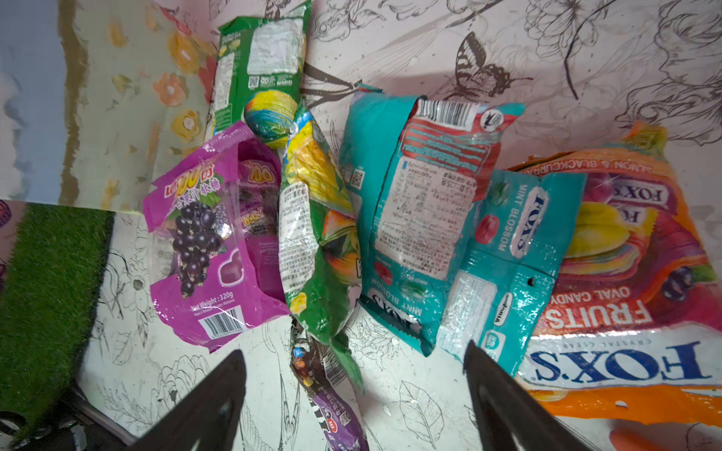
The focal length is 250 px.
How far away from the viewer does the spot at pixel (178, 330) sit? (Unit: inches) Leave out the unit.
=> 9.6
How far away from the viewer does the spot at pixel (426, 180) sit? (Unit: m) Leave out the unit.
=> 0.150
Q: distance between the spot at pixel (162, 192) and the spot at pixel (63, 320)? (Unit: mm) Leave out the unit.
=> 368
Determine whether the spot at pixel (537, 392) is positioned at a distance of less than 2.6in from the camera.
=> No.
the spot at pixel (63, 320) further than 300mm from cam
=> Yes.
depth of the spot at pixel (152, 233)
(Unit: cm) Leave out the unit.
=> 25.2
